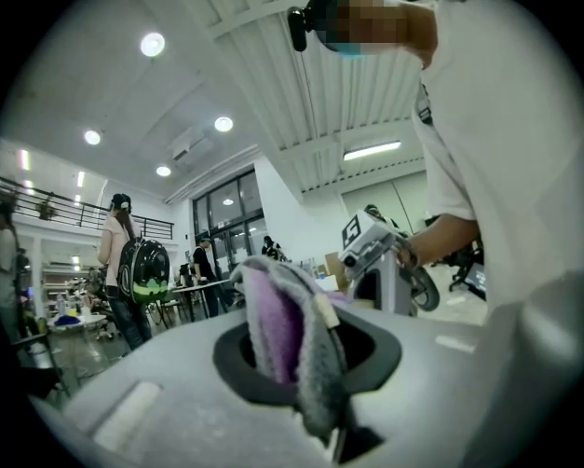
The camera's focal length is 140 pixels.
the surface at column 263, row 138 distance from lens (cm)	165
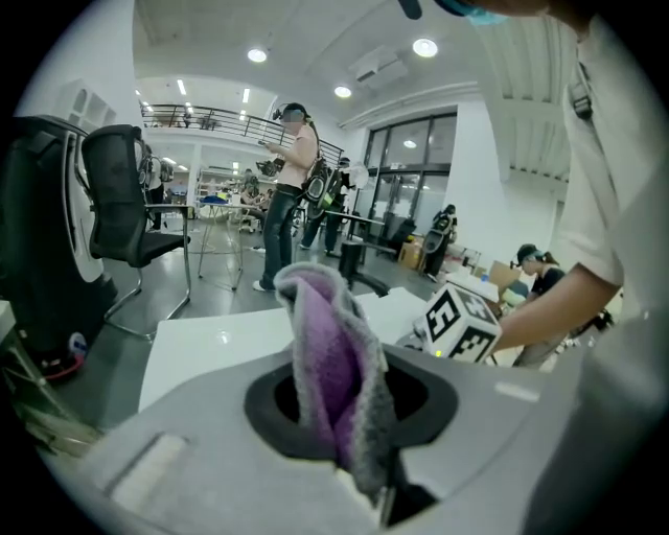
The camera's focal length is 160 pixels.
the surface at column 382, row 326 distance from lens (cm)	39
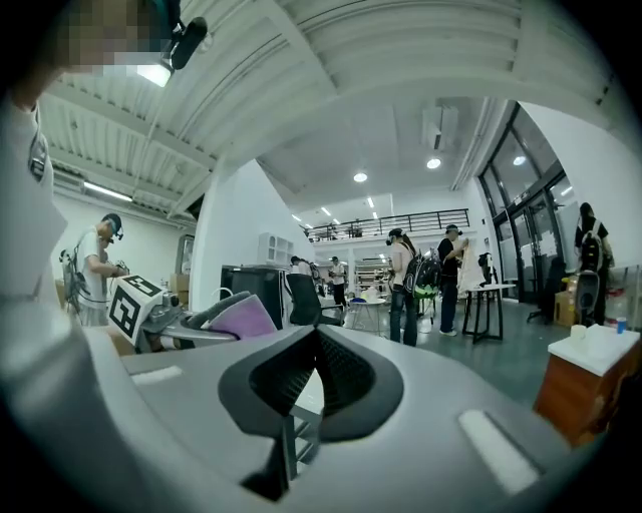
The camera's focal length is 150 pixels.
the surface at column 431, row 136 distance from lens (cm)	323
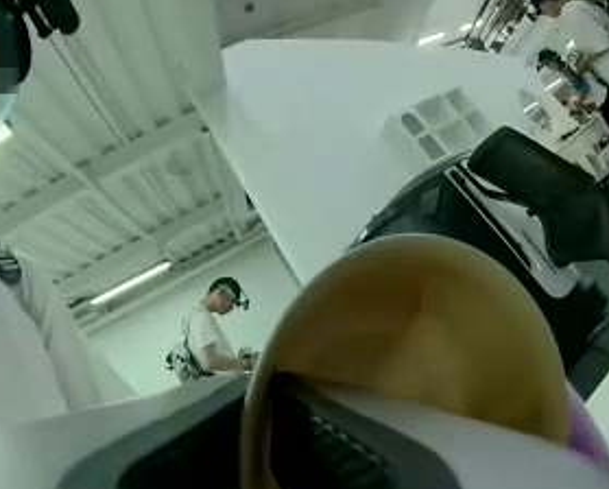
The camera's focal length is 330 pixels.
the surface at column 101, row 175 distance from lens (cm)	227
